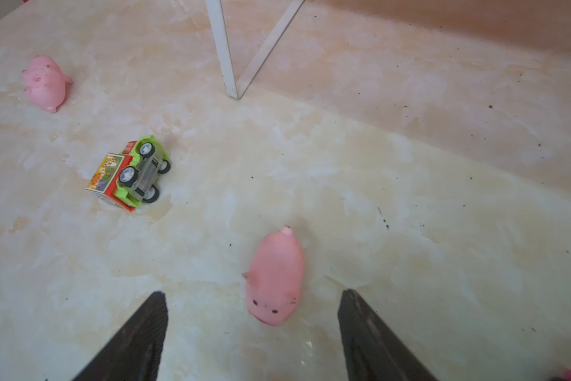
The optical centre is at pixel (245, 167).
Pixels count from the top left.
Measured from the camera, what are the coordinates of the pink pig along x right, y down, z forward? Please use cm.
(1.3, 6.2, 14.7)
What translation vector, in cm, points from the camera to the yellow-green truck? Axes: x right, y down, z forward.
(-7.9, 1.1, 17.6)
